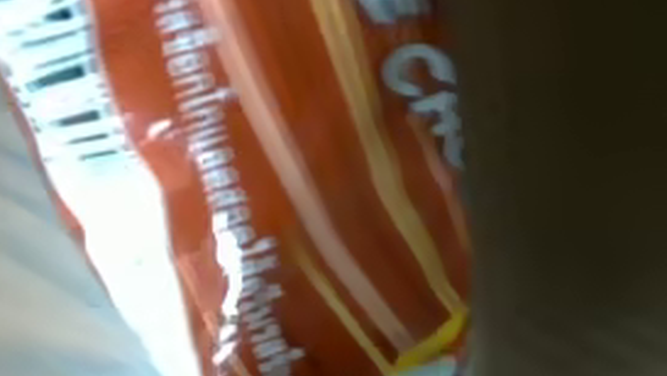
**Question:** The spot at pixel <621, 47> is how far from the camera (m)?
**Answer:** 0.105 meters

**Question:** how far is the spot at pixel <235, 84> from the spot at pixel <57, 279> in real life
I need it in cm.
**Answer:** 10.6 centimeters

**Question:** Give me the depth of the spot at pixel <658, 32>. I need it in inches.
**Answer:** 4.1 inches

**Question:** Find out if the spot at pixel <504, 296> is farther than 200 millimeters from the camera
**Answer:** no

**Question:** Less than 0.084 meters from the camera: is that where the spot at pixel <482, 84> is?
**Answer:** no

